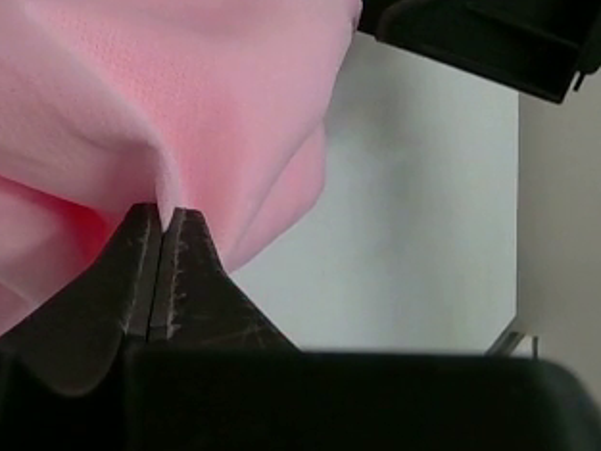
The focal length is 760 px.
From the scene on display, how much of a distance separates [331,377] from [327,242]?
39.2cm

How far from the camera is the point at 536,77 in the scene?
321mm

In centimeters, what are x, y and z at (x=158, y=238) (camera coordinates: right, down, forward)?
(-2.3, 0.2, 12.1)

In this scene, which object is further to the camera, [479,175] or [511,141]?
[511,141]

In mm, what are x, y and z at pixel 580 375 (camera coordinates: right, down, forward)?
(280, 149, 827)

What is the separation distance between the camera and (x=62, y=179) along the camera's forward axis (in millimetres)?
147

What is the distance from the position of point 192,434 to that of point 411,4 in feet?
0.95

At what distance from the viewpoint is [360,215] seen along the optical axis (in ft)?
1.51

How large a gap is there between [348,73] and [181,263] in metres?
0.33

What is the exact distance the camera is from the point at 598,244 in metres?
0.79

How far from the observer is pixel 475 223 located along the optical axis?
674 millimetres

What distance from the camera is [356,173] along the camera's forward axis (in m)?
0.45

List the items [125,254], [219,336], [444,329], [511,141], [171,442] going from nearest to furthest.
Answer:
1. [171,442]
2. [219,336]
3. [125,254]
4. [444,329]
5. [511,141]

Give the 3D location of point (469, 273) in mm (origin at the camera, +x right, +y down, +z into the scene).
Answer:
(141, 39, 674)

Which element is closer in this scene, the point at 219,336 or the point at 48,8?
the point at 219,336

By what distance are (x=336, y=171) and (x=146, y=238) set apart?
312 mm

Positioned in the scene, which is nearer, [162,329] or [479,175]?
[162,329]

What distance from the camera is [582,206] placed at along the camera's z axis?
2.597 ft

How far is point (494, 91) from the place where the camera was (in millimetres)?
696

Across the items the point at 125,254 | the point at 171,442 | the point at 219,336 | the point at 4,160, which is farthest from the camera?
the point at 4,160

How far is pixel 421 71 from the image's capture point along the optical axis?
528mm

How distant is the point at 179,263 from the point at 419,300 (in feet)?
1.55

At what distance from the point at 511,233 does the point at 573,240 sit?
6.2 cm
